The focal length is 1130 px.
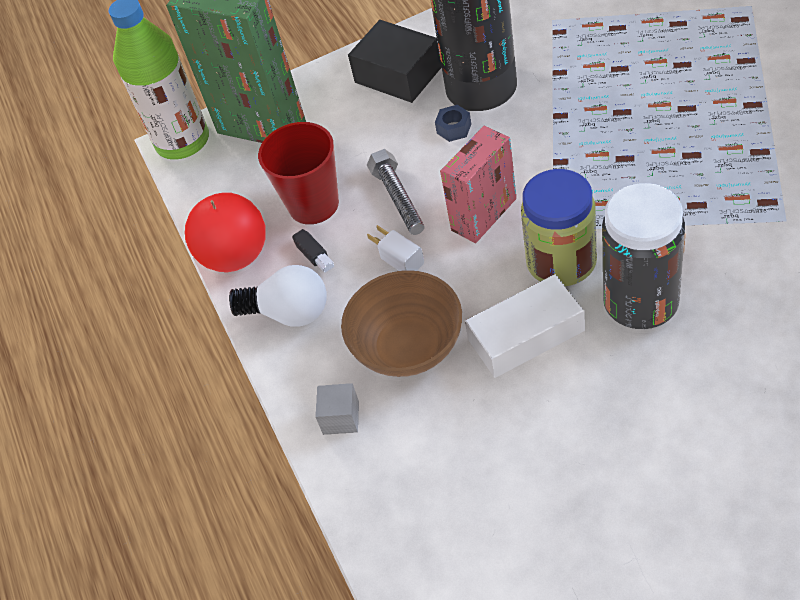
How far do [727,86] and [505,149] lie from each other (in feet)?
0.882

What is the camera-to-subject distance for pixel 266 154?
1.079 metres

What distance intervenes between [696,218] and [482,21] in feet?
0.900

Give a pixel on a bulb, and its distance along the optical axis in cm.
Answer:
(283, 297), 100.0 cm

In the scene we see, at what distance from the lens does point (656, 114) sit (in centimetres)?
112.7

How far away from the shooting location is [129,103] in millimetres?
2396

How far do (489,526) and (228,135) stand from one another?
0.534 m

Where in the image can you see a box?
[395,60]

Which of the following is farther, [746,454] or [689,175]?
[689,175]

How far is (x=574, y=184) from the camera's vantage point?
963 mm

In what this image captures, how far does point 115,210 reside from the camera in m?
2.215

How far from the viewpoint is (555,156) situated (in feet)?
3.658

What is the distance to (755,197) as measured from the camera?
3.434 feet

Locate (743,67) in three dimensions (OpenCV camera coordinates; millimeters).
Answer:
(349, -236, 1147)

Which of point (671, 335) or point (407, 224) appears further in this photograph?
point (407, 224)

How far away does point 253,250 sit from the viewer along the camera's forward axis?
41.69 inches

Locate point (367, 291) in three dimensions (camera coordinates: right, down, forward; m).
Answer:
(-0.029, -0.008, 1.008)

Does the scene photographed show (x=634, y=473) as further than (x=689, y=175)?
No

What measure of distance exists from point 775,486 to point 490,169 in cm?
36.6
